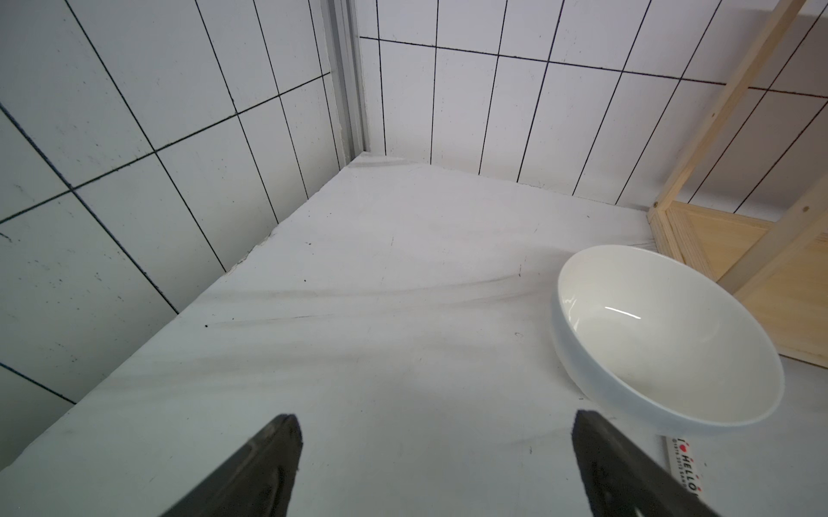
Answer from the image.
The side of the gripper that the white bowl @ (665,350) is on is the right.
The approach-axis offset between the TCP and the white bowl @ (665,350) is 4 in.
